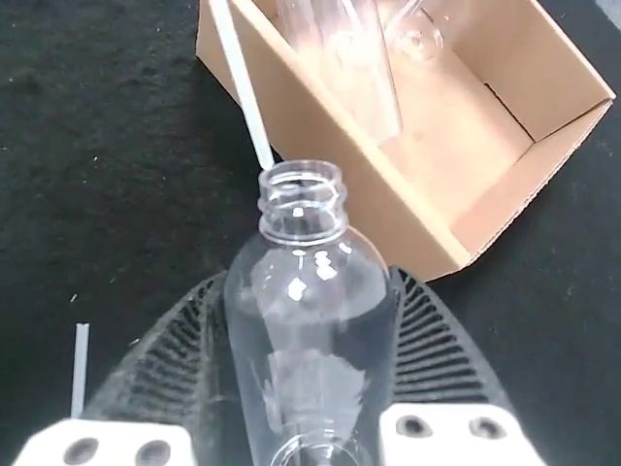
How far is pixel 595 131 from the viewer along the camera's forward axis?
0.291 m

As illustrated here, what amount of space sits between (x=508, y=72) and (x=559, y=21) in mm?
108

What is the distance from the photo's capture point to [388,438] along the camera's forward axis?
0.075 m

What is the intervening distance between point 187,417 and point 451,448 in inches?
1.94

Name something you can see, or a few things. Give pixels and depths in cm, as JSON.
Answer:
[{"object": "open bottle", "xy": [302, 262], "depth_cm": 10.4}]

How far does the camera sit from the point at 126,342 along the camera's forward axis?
169 mm

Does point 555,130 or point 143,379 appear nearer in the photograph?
point 143,379

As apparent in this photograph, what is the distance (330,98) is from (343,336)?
0.322 ft

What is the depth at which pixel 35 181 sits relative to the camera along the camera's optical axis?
178mm

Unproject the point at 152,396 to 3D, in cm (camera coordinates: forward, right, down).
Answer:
(8.8, -3.0, 3.3)

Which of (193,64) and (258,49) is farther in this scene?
(193,64)

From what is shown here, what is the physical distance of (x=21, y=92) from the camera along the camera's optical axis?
7.39 inches

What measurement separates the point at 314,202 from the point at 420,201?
75 millimetres

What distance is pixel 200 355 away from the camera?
0.102 m

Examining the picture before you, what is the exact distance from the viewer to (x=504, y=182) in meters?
0.239

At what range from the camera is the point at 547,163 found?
213 millimetres

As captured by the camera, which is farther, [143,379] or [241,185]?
[241,185]

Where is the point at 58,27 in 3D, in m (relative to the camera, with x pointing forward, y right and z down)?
(0.202, -0.113, -0.092)
